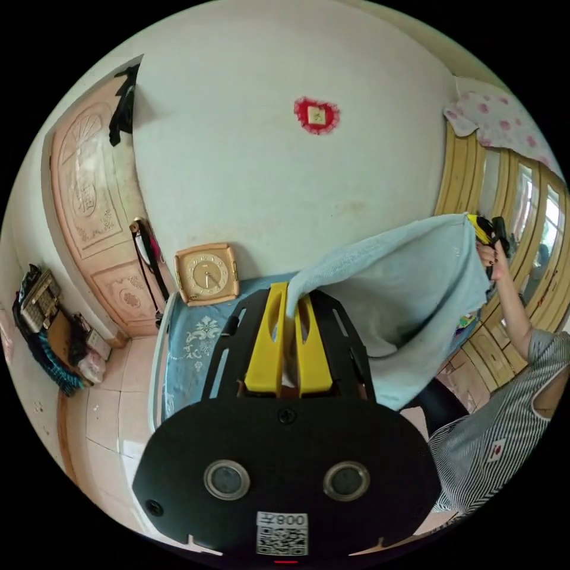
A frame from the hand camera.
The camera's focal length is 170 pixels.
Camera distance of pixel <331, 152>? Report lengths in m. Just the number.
0.703
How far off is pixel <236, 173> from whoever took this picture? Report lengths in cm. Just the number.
68.4
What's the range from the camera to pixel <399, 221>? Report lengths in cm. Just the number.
112.2
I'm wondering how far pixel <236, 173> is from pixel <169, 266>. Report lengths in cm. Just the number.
66.6
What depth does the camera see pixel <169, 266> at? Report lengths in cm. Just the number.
87.8
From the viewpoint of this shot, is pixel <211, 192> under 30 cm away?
nope
